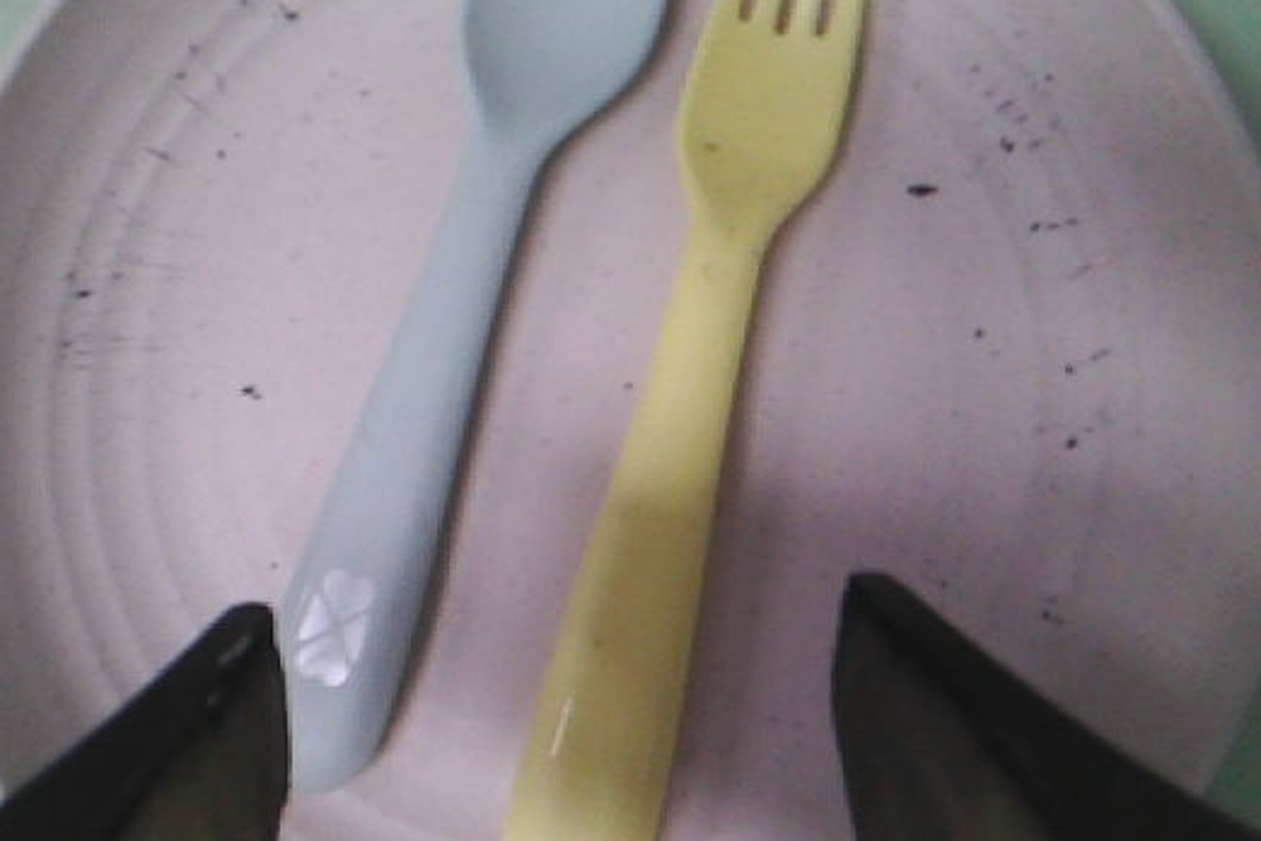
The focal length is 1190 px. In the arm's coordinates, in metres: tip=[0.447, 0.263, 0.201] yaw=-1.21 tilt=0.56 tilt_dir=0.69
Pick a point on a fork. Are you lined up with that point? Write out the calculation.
Fork: at (713, 404)
Going straight down, the gripper lands at: (656, 636)
Gap right in the image ≈ 0.010 m
Gap up in the image ≈ 0.035 m
Image right, in the arm's axes = (cos(yaw), sin(yaw)) = (cos(-1.21), sin(-1.21)) = (0.353, -0.936)
Image up, in the arm's axes = (-sin(yaw), cos(yaw)) = (0.936, 0.353)
Move = gap right * image right + gap up * image up = 0.010 * (0.353, -0.936) + 0.035 * (0.936, 0.353) = (0.036, 0.003) m
Goal = tip + move = (0.447, 0.263) + (0.036, 0.003) = (0.483, 0.266) m
Distance to move = sqrt(0.036^2 + 0.003^2) = 0.036 m
Lined up (within 0.02 m)? 0.036 >= 0.02, so no
